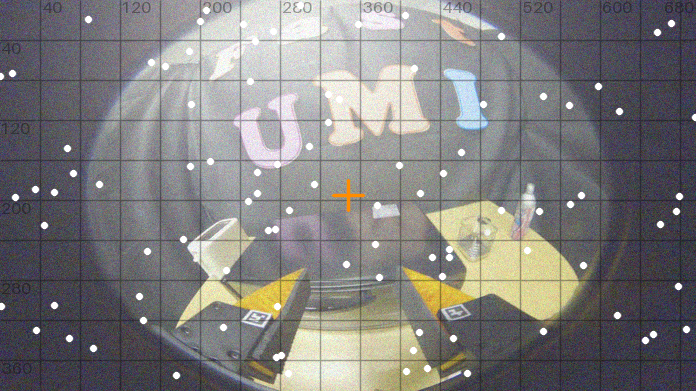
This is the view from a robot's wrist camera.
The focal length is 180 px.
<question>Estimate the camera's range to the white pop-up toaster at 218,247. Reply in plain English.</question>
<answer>Depth: 41.0 cm.</answer>
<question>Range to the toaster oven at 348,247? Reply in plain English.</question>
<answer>24.4 cm, roughly.</answer>
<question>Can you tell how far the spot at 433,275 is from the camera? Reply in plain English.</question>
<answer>It's 16.5 cm away.</answer>
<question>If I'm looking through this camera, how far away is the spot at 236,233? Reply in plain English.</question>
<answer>It's about 50.9 cm away.</answer>
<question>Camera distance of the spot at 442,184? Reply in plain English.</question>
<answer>I'd estimate 63.2 cm.</answer>
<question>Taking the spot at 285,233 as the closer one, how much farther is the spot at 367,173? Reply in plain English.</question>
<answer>31.9 cm, approximately.</answer>
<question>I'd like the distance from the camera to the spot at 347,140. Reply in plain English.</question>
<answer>The depth is 56.5 cm.</answer>
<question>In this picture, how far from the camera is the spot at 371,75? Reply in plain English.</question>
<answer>I'd say 44.8 cm.</answer>
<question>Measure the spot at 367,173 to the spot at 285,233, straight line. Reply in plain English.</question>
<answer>That's roughly 41.0 cm.</answer>
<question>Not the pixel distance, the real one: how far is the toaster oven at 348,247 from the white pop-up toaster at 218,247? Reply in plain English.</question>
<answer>43.6 cm or so.</answer>
